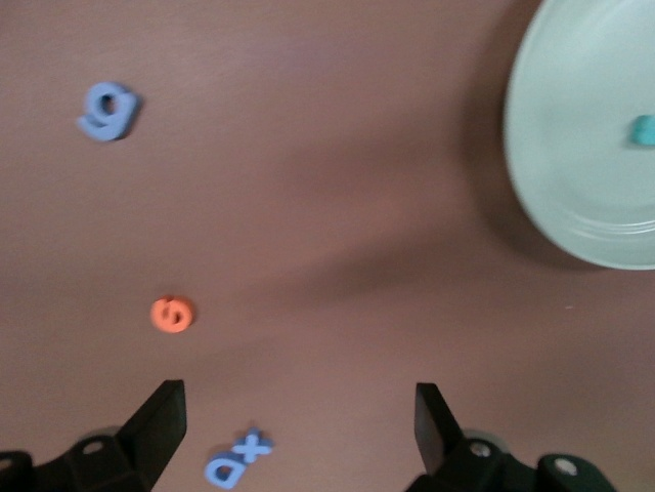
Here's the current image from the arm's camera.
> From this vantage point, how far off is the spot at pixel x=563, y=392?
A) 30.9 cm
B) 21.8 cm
A
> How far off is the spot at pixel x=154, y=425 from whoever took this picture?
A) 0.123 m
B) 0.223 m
A
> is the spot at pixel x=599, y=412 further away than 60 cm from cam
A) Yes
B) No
B
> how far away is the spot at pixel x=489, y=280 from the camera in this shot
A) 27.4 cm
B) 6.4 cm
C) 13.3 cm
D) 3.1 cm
A
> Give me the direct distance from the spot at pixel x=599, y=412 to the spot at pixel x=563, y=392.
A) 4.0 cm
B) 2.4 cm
A
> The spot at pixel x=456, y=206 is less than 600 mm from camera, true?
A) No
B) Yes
B
